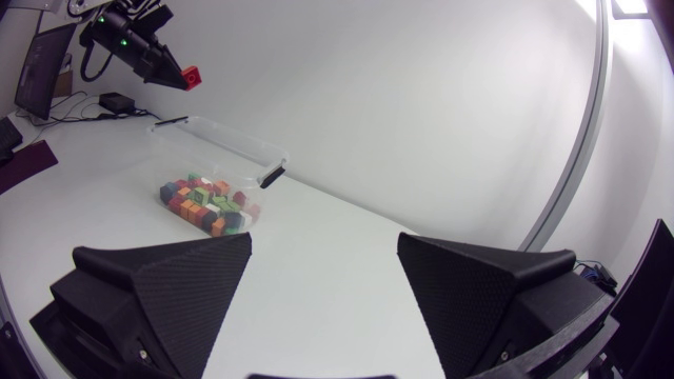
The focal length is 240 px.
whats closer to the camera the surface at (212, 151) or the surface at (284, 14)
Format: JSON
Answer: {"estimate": "surface at (212, 151)"}
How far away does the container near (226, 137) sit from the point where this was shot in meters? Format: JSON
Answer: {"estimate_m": 0.533}
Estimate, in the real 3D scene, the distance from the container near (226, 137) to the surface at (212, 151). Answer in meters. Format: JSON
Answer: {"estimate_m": 0.057}
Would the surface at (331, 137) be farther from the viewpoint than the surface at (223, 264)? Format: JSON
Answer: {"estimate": true}
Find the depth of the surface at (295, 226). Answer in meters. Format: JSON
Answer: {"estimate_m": 0.586}
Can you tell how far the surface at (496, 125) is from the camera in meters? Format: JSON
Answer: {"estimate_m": 0.624}
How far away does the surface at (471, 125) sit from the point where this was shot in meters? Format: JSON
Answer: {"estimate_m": 0.648}
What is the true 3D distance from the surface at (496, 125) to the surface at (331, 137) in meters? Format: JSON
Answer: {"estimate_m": 0.554}
